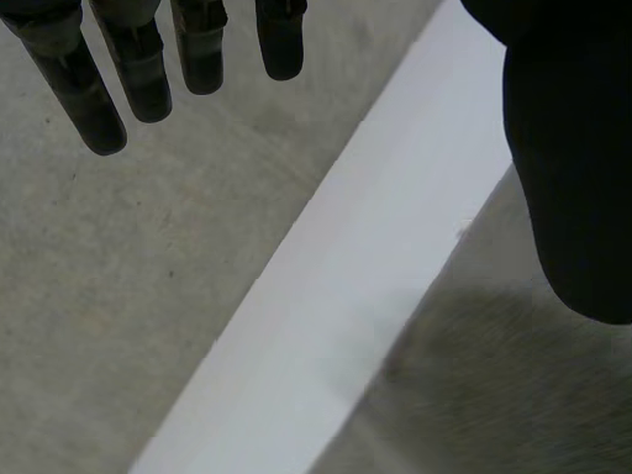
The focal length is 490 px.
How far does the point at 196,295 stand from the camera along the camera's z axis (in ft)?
2.071

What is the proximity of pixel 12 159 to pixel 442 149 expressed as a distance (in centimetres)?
47.2

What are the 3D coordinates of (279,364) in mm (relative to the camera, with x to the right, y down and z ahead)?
(-33, 115, 429)

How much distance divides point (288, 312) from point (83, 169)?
0.309 meters

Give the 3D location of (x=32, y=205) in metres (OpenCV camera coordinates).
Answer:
(-0.333, -0.037, 0.555)

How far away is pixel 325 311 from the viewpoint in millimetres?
421

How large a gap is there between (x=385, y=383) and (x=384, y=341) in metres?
0.035

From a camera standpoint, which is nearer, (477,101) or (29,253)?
(477,101)

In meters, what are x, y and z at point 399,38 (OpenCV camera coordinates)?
(0.120, -0.286, 0.721)

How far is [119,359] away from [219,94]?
36.3cm

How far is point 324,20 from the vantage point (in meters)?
0.677

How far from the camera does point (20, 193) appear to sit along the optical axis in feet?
1.803

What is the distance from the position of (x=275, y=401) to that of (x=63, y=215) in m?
0.360

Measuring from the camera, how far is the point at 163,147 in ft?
1.991

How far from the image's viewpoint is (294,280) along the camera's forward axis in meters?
0.531

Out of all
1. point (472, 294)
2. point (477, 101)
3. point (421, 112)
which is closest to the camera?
point (472, 294)

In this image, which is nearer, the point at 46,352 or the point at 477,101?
the point at 477,101

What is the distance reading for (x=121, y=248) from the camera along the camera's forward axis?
594 millimetres

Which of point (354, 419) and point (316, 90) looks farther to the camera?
point (316, 90)

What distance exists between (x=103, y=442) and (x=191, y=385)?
134mm

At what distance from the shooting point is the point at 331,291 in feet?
1.431

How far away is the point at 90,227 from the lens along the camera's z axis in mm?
579

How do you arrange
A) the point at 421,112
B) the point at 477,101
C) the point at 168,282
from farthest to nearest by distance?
1. the point at 168,282
2. the point at 421,112
3. the point at 477,101
